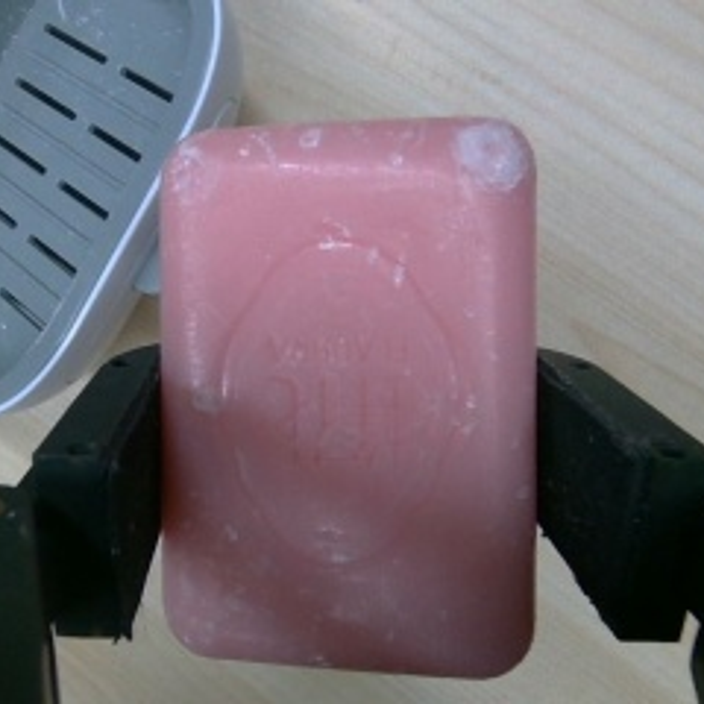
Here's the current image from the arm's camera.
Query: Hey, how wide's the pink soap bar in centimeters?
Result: about 4.9 cm
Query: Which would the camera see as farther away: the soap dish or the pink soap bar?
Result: the soap dish
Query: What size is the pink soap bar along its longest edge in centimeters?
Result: about 7.1 cm
